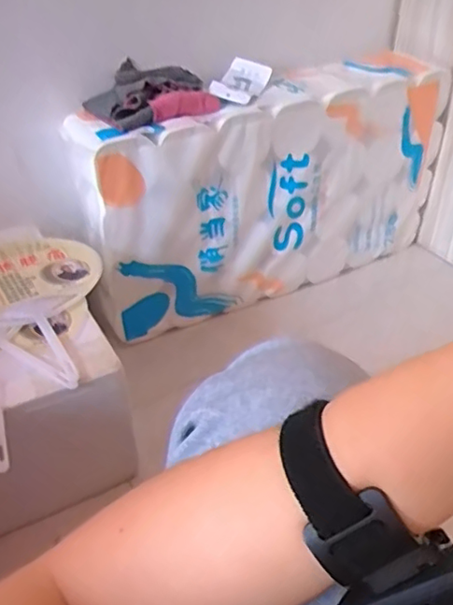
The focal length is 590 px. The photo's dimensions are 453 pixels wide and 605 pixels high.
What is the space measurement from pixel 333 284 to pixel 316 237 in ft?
0.393

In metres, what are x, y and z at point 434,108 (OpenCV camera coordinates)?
(0.354, -0.324, 1.040)

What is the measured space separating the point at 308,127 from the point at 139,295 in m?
0.358

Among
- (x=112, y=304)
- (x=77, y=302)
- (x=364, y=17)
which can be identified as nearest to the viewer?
(x=77, y=302)

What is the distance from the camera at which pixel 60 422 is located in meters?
0.642

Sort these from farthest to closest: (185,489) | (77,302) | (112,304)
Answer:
(112,304) → (77,302) → (185,489)

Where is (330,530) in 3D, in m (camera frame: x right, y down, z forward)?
(0.039, 0.086, 0.211)

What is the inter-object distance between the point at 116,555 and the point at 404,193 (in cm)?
97.8

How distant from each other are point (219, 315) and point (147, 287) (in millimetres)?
158

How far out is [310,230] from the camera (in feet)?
3.365

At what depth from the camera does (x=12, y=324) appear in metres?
0.689

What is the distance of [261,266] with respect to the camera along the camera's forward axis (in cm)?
101.4

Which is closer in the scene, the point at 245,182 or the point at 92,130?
the point at 92,130

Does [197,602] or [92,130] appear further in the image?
[92,130]

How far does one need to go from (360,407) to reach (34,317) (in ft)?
1.823

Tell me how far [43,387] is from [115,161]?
323 mm

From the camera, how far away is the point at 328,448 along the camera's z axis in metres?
0.217

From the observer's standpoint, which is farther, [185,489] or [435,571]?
[185,489]

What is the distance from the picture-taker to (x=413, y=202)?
112.4 cm

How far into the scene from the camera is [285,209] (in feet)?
3.216

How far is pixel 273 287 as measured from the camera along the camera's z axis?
1.048 m

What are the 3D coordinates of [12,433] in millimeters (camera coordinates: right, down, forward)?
(-228, 139, 615)

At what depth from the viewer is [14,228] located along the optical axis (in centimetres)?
91.6
